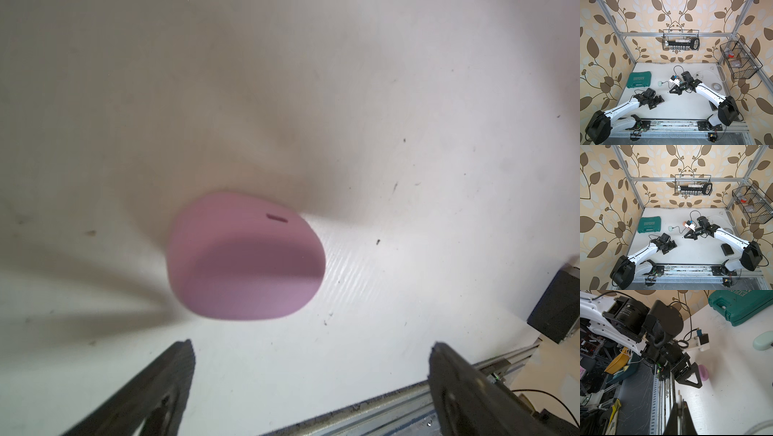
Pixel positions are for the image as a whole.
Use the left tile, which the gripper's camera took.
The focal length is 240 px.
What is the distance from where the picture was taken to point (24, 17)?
0.201 feet

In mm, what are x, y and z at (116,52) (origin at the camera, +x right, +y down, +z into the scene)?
(-46, -41, 69)

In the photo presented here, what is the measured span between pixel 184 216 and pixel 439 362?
0.341 ft

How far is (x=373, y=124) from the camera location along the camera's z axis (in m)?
0.106

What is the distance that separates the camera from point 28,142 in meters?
0.070

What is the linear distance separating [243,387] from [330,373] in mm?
70

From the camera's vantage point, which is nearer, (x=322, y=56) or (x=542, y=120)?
(x=322, y=56)

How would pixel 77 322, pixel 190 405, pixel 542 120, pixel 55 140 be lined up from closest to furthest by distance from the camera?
pixel 55 140 < pixel 77 322 < pixel 190 405 < pixel 542 120

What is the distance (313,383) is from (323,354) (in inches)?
1.04

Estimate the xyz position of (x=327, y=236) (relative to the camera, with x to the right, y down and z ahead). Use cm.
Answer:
(2.0, 0.9, 12.4)

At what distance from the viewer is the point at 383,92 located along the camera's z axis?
0.101 meters

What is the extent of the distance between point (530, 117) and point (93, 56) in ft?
0.768

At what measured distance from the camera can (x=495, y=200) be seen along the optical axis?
0.179 meters

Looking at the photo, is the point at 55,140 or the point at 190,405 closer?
the point at 55,140

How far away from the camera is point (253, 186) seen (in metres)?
0.097

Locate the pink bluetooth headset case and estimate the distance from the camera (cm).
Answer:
(244, 260), 8.2 cm

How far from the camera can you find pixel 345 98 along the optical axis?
0.096 meters

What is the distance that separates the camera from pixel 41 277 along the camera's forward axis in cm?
8.4
